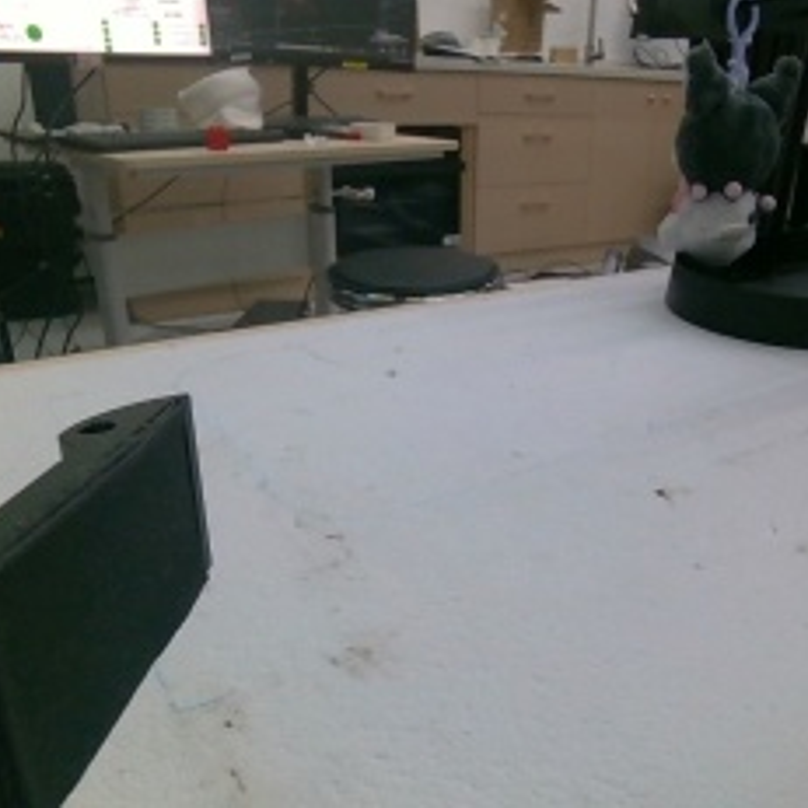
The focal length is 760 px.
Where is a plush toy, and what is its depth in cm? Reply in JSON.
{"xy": [729, 134], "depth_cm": 45.2}
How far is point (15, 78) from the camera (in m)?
2.51
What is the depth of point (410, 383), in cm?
36.4
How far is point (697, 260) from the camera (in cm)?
50.6
